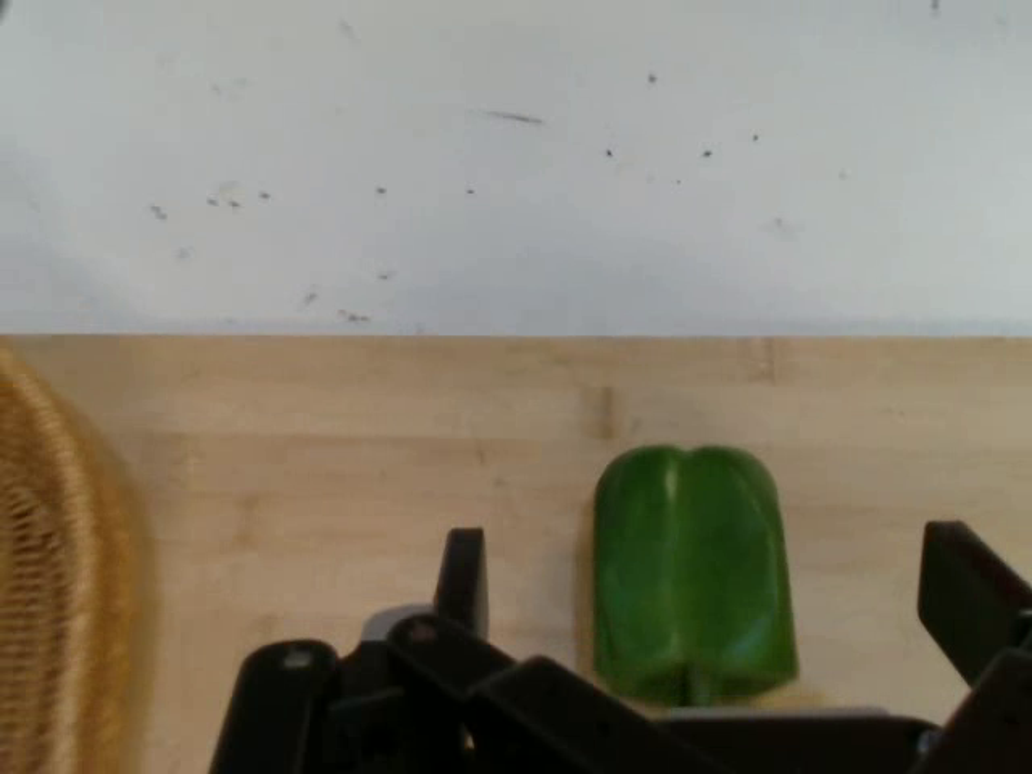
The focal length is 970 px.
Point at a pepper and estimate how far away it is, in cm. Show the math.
Pixel: (694, 600)
Endpoints: (595, 575), (787, 575)
Size in the image = 787 − 595 = 192 px
True size ≈ 5.9 cm
Distance = focal length × true size ÷ size in the image = 970 × 5.9 ÷ 192 = 29.8 cm
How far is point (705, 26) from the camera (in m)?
0.449
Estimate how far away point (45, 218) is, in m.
0.467
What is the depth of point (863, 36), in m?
0.433
